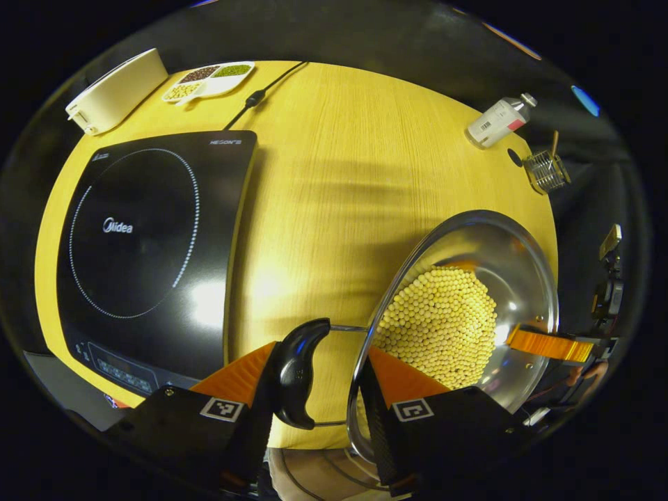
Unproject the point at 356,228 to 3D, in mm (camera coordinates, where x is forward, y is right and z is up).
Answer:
(201, 21, 23)

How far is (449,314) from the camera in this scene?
179 mm

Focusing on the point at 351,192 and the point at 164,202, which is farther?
the point at 351,192

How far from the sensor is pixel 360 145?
0.726 feet

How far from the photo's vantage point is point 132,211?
12.9cm

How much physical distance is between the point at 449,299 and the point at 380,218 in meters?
0.110

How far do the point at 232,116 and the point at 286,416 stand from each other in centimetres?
31.5

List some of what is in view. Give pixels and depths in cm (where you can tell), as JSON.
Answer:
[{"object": "white container", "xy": [116, 90]}, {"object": "bottle", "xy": [498, 122]}, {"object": "induction cooktop", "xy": [152, 250]}, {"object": "wooden table", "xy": [326, 181], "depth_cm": 20.4}, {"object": "wire basket", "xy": [545, 170]}, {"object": "pot", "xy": [500, 278], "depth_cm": 18.9}]

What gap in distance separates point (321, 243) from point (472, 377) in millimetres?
232

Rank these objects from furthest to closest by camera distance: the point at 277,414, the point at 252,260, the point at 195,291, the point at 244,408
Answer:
the point at 252,260 → the point at 195,291 → the point at 277,414 → the point at 244,408

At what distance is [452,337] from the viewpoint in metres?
0.174

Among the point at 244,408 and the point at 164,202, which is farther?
the point at 164,202

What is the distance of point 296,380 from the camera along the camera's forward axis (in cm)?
10.1

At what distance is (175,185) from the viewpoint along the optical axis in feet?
0.464

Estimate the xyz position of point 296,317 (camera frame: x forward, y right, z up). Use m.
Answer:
(0.176, -0.031, -0.064)

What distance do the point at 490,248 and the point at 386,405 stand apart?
182 millimetres

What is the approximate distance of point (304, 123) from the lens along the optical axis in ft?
0.702

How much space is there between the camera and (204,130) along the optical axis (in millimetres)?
185
